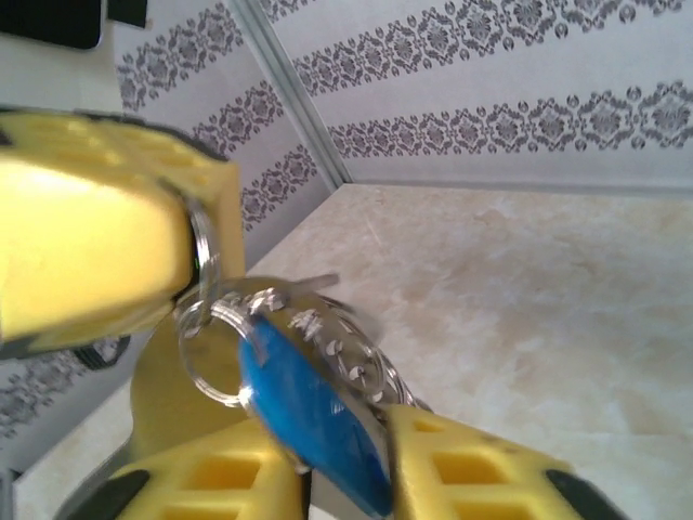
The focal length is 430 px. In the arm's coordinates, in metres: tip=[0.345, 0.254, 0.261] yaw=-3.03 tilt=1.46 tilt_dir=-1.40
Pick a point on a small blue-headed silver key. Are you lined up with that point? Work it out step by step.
Small blue-headed silver key: at (309, 417)
Going straight down, the gripper lands at: (349, 425)
Error right in the image ~ 0.003 m
Error up in the image ~ -0.015 m
Image right, in the arm's axes = (cos(yaw), sin(yaw)) = (cos(-3.03), sin(-3.03)) = (-0.994, -0.111)
Image up, in the arm's axes = (-sin(yaw), cos(yaw)) = (0.111, -0.994)
Move = error right * image right + error up * image up = 0.003 * (-0.994, -0.111) + (-0.015) * (0.111, -0.994) = (-0.005, 0.015) m
Target = tip + move = (0.345, 0.254) + (-0.005, 0.015) = (0.340, 0.269) m
Length of the move = sqrt((-0.005)**2 + 0.015**2) = 0.016 m
Lined up (within 0.02 m)? 0.016 < 0.02, so yes
